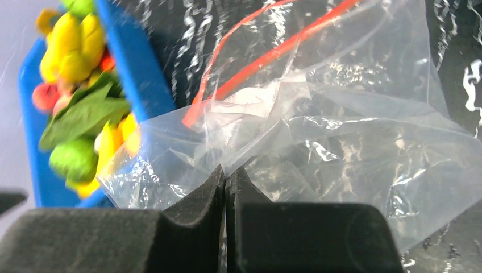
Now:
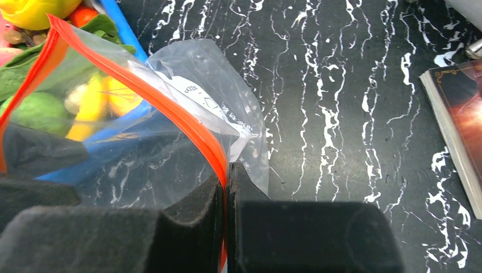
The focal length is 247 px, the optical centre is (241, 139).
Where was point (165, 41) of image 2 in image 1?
[185, 68]
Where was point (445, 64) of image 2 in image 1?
out of view
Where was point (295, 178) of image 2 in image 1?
hidden
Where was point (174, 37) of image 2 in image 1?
[193, 63]
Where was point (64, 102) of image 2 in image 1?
[94, 145]
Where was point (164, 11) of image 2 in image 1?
[184, 37]
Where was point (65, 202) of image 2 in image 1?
moved
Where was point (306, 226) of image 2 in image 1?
on the gripper
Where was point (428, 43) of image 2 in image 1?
out of view
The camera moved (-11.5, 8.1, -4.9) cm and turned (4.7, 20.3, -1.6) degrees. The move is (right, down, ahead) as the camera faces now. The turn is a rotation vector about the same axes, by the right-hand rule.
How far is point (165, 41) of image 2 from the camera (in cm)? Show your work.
In image 1: (185, 68)
Lens distortion: small
With the camera's turn undone = (185, 68) rotated by (-4.7, -20.3, 1.6) degrees = (85, 77)
Disparity in x = 85 - 165 = -80 px
Pixels from centre = 85 - 241 = -156 px
Depth = (focal length · move right - pixels from centre · move ahead) / disparity = (247 · (-11.5) - (-156) · (-4.9)) / (-80) = (-2840.5 - 764.4) / (-80) = -3604.9 / (-80) = 45.1 cm
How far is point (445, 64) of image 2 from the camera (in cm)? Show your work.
In image 1: out of view, so can't triangulate
Depth by eye ≈ 36.3 cm
